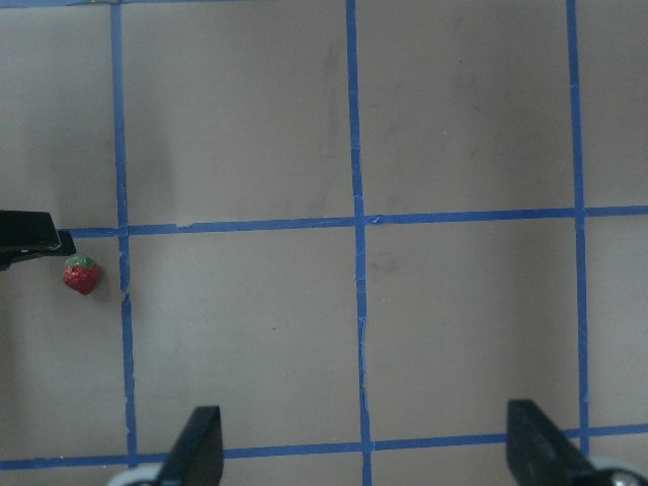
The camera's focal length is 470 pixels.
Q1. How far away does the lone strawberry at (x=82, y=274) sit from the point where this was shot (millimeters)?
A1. I'd estimate 454 mm.

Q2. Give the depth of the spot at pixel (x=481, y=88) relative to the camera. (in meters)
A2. 0.490 m from the camera.

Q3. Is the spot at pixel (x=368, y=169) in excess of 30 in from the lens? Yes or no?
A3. No

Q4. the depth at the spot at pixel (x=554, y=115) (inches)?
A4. Estimated at 19.5 in.

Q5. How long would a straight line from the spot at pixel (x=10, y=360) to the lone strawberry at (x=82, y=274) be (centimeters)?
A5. The distance is about 12.7 cm.

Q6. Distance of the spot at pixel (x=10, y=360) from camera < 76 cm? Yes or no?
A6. Yes

